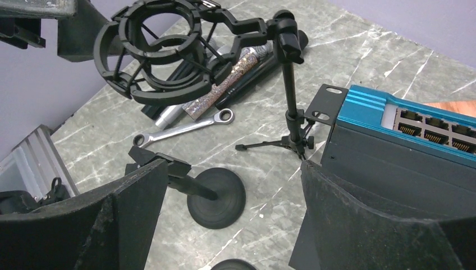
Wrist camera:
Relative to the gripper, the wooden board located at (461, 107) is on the right.
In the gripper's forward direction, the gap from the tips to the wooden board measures 8.2 in.
